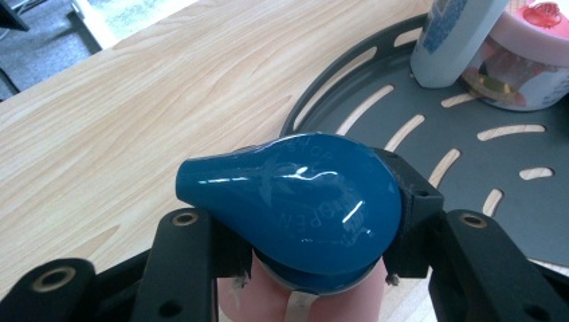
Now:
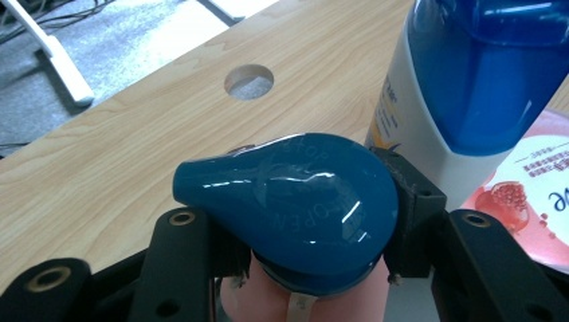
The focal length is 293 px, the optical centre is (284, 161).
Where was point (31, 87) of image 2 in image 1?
[66, 47]
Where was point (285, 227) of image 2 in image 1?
moved
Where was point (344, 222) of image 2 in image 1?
moved
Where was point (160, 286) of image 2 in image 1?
on the gripper
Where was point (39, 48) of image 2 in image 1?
[71, 11]
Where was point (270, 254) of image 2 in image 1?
on the gripper
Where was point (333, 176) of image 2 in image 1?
moved
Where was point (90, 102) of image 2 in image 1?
hidden
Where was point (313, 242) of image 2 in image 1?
moved
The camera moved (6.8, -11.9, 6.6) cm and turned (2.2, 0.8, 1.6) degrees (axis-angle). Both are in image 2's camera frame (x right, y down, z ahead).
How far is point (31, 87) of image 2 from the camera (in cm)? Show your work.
Same point in image 1: (66, 47)
Lens distortion: small
Corrected for the turn = (66, 47) rotated by (-2.2, -0.8, -1.6) degrees = (60, 65)
Shift in x = 60 - 31 = 29 px
Pixels from centre = 60 - 284 = -224 px
Depth = (focal length * move right - pixels from centre * move ahead) / shift = (293 * 6.8 - (-224) * 6.6) / 29 = (1992.4 - (-1478.4)) / 29 = 3470.8 / 29 = 119.7 cm
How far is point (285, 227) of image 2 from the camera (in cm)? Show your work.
Same point in image 1: it moved, so can't triangulate
Depth: about 7.3 cm
